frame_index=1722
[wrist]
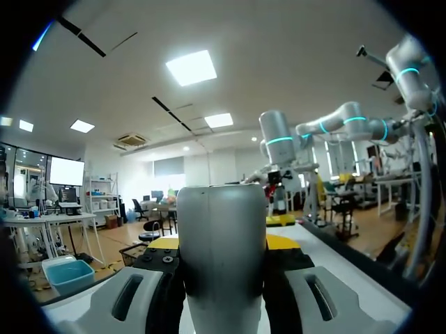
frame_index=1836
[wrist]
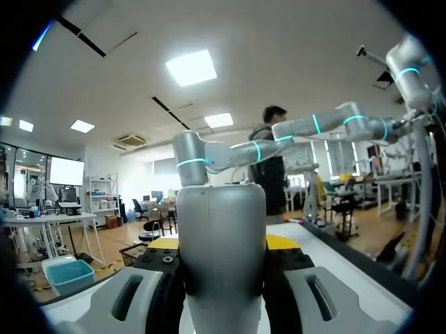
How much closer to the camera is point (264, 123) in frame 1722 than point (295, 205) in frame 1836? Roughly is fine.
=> 14 ft.
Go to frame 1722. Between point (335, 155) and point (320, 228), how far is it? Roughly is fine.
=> 11 ft.
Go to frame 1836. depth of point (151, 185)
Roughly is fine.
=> 17 ft.
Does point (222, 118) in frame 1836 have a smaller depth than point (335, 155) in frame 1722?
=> Yes.
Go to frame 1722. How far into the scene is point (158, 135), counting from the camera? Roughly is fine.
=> 13 ft.
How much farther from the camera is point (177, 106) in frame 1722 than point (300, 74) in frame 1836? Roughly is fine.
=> 3 ft.
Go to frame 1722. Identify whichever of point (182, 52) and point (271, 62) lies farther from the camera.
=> Point (271, 62).
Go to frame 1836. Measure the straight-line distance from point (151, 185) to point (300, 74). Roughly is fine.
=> 19 ft.
